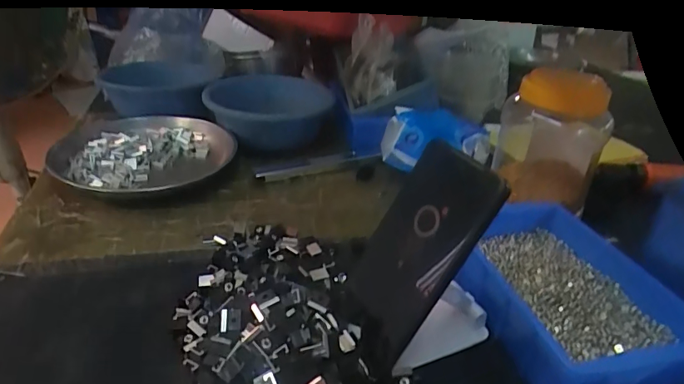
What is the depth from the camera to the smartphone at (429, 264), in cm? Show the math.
Edge pixels: (493, 171), (365, 363)
True size parallel to the image plane ≈ 16.6 cm
Size in pixels = sqrt((493 - 365)^2 + (363 - 171)^2) = 231 px
Focal length ≈ 460 px
Distance = focal length * true size / size in pixels = 460 * 16.6 / 231 = 33.1 cm
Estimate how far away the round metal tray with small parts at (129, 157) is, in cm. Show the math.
Edge pixels: (44, 163), (237, 149)
True size parallel to the image plane ≈ 26.0 cm
Size in pixels = sqrt((237 - 44)^2 + (163 - 149)^2) = 194 px
Distance = focal length * true size / size in pixels = 460 * 26.0 / 194 = 61.6 cm
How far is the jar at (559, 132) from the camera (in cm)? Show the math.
Edge pixels: (565, 68), (538, 201)
True size parallel to the image plane ≈ 15.2 cm
Size in pixels = sqrt((565 - 538)^2 + (201 - 68)^2) = 136 px
Distance = focal length * true size / size in pixels = 460 * 15.2 / 136 = 51.4 cm
